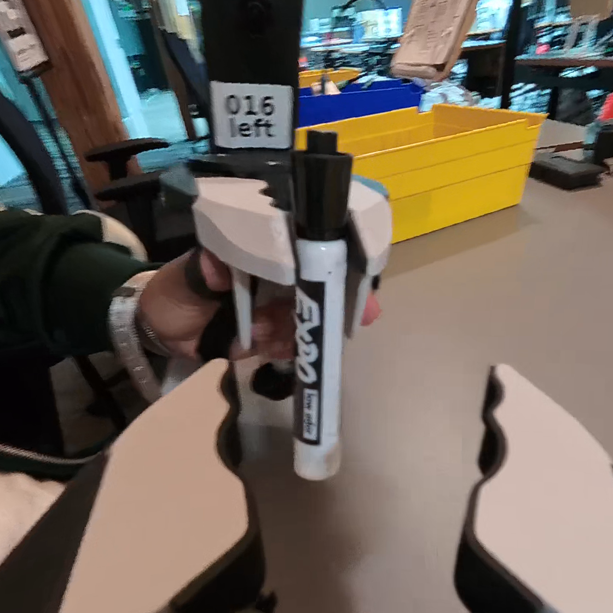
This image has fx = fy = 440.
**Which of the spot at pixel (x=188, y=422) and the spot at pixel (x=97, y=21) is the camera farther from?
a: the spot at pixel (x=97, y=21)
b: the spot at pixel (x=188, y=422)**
a

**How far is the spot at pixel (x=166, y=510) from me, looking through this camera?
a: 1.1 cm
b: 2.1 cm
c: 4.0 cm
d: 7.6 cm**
d

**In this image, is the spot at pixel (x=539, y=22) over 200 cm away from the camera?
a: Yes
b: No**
a

